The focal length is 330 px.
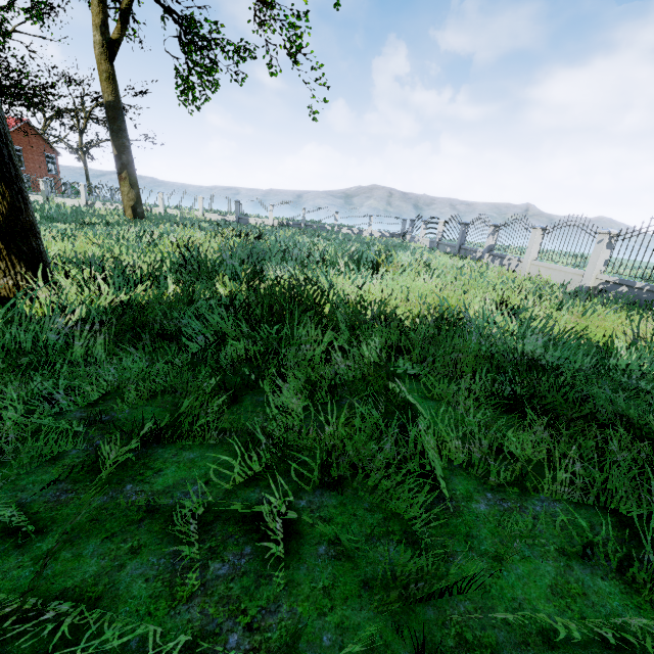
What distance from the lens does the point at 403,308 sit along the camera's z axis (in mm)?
6996

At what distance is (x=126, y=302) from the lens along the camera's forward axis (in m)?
5.51

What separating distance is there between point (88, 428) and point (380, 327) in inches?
154

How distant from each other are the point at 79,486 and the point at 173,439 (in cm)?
63

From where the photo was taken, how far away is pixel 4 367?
332 cm

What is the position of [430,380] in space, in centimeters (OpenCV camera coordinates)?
(131, 68, 414)

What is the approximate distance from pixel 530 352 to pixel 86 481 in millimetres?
5153

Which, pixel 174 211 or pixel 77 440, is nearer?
pixel 77 440

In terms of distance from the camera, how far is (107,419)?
2.81 m

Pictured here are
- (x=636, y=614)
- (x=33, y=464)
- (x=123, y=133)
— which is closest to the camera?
(x=636, y=614)

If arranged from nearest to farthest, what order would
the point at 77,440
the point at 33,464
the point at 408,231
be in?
1. the point at 33,464
2. the point at 77,440
3. the point at 408,231

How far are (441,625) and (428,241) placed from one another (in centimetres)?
2521

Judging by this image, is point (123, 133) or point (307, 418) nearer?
point (307, 418)

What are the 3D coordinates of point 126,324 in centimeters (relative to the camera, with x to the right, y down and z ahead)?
(-277, -4, 451)

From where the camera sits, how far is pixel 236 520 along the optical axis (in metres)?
2.03

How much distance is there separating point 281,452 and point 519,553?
1650 millimetres

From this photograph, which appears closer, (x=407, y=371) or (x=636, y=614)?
(x=636, y=614)

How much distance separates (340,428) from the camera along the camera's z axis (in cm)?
265

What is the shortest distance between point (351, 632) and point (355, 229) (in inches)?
1224

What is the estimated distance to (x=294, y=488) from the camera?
230cm

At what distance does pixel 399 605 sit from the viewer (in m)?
1.67

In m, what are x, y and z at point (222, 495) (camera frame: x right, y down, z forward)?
(-0.70, 1.13, 2.20)

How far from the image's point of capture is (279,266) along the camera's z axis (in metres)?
8.45
